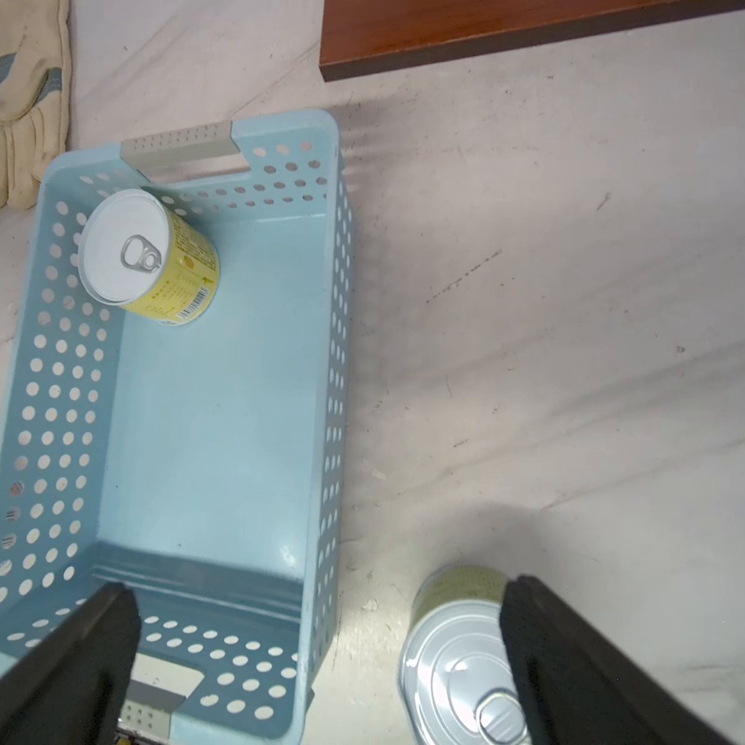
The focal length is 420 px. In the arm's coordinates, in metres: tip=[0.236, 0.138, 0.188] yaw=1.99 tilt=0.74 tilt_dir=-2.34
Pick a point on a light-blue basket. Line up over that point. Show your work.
Light-blue basket: pixel (167, 472)
Where the gripper would land: (409, 513)
Gap right in the image ≈ -0.176 m
Gap up in the image ≈ 0.020 m
Image right, in the arm's axes = (cos(yaw), sin(yaw)) = (cos(1.99), sin(1.99)) = (-0.407, 0.913)
Image up, in the arm's axes = (-sin(yaw), cos(yaw)) = (-0.913, -0.407)
Move = gap right × image right + gap up × image up = -0.176 × (-0.407, 0.913) + 0.020 × (-0.913, -0.407) = (0.053, -0.169) m
Goal = tip + move = (0.236, 0.138) + (0.053, -0.169) = (0.289, -0.031) m
Length of the move = √(0.053² + (-0.169)²) = 0.177 m
Lined up already (within 0.02 m)? 0.177 ≥ 0.02, so no
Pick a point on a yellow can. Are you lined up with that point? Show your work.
Yellow can: pixel (146, 259)
Where the gripper would land: (409, 513)
Gap right in the image ≈ -0.154 m
Gap up in the image ≈ 0.146 m
Image right, in the arm's axes = (cos(yaw), sin(yaw)) = (cos(1.99), sin(1.99)) = (-0.407, 0.913)
Image up, in the arm's axes = (-sin(yaw), cos(yaw)) = (-0.913, -0.407)
Move = gap right × image right + gap up × image up = -0.154 × (-0.407, 0.913) + 0.146 × (-0.913, -0.407) = (-0.071, -0.200) m
Goal = tip + move = (0.236, 0.138) + (-0.071, -0.200) = (0.165, -0.062) m
Length of the move = √((-0.071)² + (-0.200)²) = 0.212 m
Lined up (within 0.02 m)? 0.212 ≥ 0.02, so no
